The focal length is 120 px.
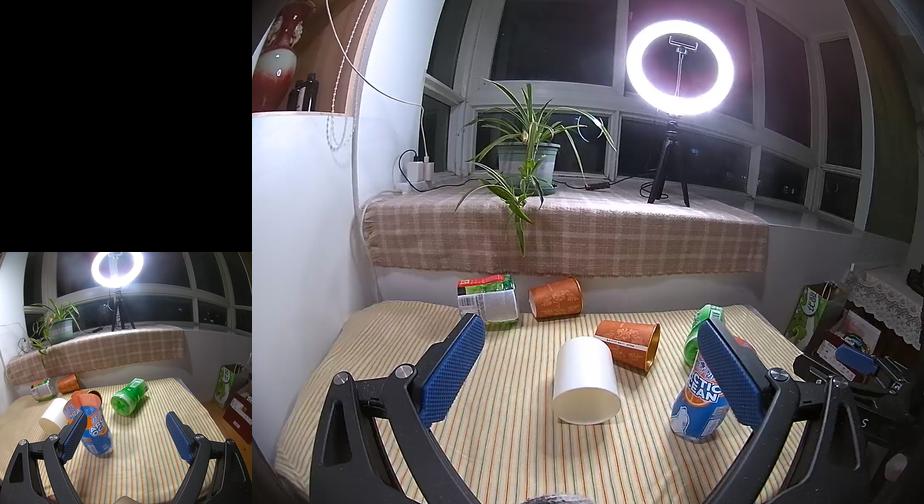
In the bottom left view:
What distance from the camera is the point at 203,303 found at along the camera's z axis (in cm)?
99.9

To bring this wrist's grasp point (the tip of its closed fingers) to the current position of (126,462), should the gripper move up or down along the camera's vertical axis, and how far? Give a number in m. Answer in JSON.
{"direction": "down", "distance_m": 0.128}

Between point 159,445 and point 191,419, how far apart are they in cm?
11.5

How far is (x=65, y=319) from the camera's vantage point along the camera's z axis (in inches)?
19.23

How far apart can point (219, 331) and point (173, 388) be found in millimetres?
1488

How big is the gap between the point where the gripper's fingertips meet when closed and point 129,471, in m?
0.145

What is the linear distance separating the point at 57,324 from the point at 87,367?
0.935 ft

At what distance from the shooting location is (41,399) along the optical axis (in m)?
0.403

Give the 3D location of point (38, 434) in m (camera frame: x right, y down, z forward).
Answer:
(-0.261, 0.166, 0.256)

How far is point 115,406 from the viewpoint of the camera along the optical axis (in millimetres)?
314

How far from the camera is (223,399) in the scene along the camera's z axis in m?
0.518

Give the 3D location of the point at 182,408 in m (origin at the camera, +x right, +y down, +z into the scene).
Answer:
(0.162, 0.087, 0.308)

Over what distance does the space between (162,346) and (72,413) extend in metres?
0.407

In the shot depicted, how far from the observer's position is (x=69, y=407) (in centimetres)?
18.3

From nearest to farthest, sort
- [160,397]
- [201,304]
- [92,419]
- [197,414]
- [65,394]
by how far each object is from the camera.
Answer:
[92,419], [197,414], [160,397], [65,394], [201,304]

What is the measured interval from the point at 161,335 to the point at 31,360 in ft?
1.926

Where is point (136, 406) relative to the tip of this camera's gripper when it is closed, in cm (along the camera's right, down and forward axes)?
(3.1, 4.5, 22.0)

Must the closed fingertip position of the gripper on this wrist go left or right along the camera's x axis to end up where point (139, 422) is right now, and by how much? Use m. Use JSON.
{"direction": "right", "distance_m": 0.033}

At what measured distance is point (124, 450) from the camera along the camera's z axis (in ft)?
0.727

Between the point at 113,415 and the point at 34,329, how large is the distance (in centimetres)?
103.7

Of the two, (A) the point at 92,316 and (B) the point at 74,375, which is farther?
(A) the point at 92,316

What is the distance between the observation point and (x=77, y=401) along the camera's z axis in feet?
0.625

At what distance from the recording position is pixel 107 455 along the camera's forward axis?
0.211 metres

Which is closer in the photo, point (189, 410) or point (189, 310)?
point (189, 410)

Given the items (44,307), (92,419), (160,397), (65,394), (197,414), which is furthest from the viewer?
(44,307)

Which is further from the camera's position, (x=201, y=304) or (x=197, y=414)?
(x=201, y=304)

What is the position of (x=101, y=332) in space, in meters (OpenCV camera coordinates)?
(-0.123, -0.228, 0.556)
